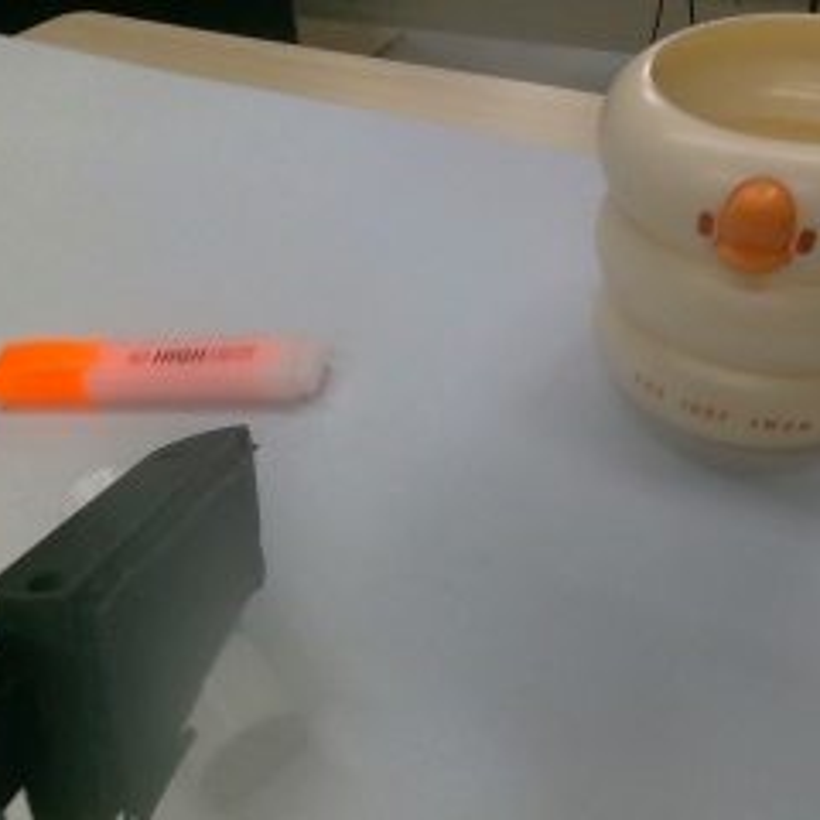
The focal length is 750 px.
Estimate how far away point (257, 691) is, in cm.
18.9
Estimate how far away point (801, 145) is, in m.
0.166
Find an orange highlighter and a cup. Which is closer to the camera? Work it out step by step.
Orange highlighter: pixel (247, 367), depth ≈ 25.1 cm
Cup: pixel (787, 107), depth ≈ 22.5 cm
Compare the depths: 22.5 < 25.1
Closer to the camera: cup
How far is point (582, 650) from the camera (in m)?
0.192
